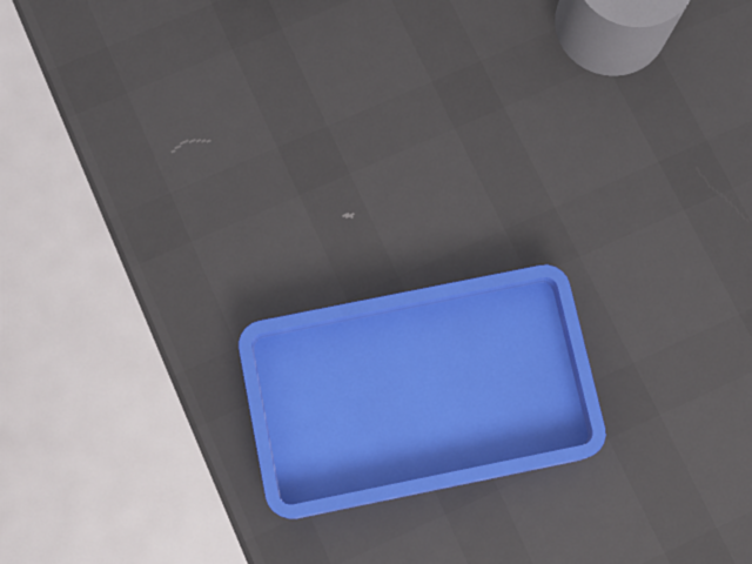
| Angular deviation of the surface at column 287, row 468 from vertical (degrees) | 90 |
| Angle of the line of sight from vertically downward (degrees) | 13 |
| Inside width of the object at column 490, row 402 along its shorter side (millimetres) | 49 |
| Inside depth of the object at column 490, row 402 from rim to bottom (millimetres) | 8 |
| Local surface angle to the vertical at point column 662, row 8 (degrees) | 90 |
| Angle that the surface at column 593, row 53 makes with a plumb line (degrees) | 0 |
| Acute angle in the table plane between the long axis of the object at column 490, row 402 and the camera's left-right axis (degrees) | 11 |
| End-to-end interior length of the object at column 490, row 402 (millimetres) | 89 |
